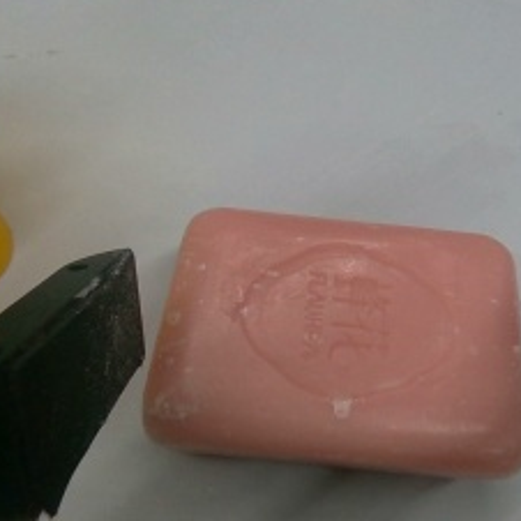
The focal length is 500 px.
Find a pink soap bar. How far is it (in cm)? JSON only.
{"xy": [340, 358], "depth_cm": 9.8}
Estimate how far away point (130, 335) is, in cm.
9.4
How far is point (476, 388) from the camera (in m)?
0.10
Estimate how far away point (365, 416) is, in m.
0.09
